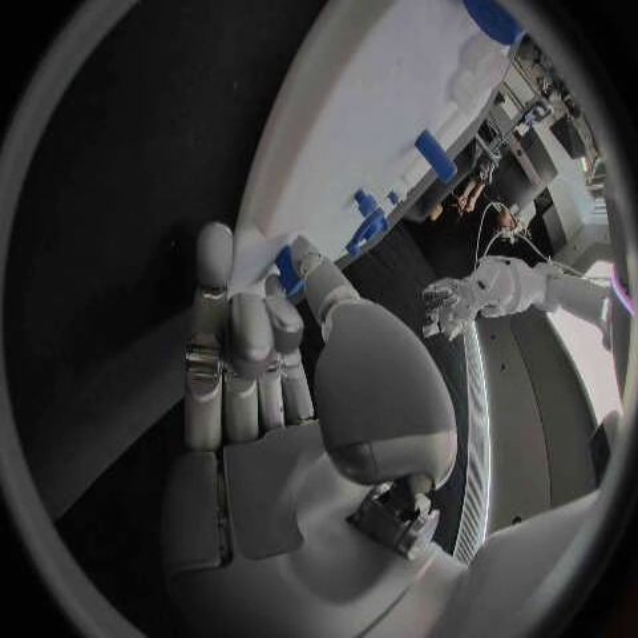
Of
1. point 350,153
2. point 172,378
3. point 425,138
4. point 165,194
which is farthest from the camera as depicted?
point 172,378

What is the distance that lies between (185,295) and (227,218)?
4.5 centimetres

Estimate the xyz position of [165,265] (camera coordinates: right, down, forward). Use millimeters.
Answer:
(-65, -19, 62)

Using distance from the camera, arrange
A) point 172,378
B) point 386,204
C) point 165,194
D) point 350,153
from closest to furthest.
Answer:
point 165,194
point 350,153
point 172,378
point 386,204

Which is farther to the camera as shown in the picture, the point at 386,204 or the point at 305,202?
the point at 386,204

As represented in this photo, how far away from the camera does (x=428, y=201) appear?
113.2 centimetres

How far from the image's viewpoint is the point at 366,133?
0.061 metres

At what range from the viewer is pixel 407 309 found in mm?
1313

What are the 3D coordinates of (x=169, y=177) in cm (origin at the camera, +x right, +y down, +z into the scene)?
(-4.6, -3.6, 3.9)

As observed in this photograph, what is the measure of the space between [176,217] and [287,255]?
73 mm

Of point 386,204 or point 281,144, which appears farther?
point 386,204

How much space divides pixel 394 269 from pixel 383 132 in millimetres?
1598

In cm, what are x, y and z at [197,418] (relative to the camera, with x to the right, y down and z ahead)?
(-5.1, 3.5, 6.5)

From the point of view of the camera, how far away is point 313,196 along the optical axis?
7.7cm

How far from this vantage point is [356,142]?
0.063 metres

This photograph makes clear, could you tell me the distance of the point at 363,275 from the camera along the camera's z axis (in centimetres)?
114.8

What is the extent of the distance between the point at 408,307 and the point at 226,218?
150.4cm

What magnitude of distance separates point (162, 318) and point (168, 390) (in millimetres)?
120

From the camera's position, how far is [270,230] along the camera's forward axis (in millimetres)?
74

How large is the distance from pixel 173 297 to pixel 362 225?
24.4 cm

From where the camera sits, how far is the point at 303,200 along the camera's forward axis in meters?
0.074

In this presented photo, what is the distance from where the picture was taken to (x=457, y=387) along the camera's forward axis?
4.362 ft

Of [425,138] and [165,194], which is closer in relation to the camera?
[165,194]
